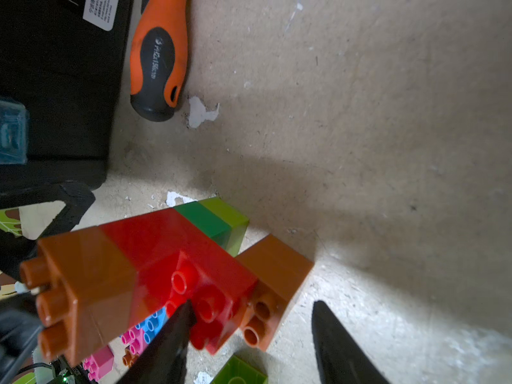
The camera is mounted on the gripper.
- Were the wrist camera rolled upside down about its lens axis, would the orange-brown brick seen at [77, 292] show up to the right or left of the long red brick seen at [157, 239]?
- Right
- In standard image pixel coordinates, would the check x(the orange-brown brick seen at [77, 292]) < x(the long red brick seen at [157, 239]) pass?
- Yes
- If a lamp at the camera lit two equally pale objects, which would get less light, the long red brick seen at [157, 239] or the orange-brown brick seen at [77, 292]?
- The long red brick
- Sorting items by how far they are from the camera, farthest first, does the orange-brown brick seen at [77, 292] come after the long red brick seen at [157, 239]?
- Yes
